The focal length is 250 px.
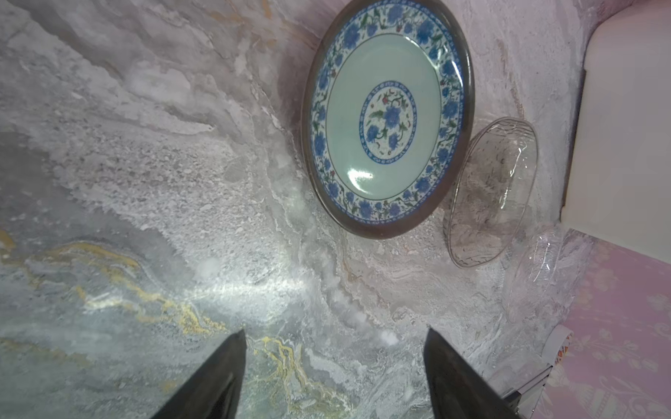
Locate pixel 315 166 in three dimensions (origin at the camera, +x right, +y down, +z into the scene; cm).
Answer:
(-1.2, -2.4, 14.8)

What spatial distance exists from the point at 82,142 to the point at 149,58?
0.044 metres

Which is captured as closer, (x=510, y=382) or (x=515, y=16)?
(x=515, y=16)

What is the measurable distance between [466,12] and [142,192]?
0.822ft

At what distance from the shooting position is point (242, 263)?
0.158 meters

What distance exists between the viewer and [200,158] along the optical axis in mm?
129

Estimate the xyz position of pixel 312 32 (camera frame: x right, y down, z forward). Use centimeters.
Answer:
(-1.3, -9.4, 13.9)

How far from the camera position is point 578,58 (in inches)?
11.88

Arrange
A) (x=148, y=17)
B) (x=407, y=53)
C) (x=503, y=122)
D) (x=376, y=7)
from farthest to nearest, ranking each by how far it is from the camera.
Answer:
(x=503, y=122)
(x=407, y=53)
(x=376, y=7)
(x=148, y=17)

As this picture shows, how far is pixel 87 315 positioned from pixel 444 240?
276mm

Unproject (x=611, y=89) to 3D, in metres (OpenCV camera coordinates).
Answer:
(0.333, -0.135, 0.298)

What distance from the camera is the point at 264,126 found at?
140mm

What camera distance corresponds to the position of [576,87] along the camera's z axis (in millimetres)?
319

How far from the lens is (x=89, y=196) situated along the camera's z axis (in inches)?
4.38

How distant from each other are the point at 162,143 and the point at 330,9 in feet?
0.374

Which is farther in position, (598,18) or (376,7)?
(598,18)

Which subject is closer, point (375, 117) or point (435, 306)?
point (375, 117)

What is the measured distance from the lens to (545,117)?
301 millimetres

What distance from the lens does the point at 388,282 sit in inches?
9.33

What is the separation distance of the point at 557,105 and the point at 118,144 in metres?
0.432

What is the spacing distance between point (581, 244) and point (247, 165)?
694 mm

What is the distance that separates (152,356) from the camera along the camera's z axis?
0.146 meters

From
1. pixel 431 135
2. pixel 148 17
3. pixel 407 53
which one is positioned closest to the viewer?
pixel 148 17
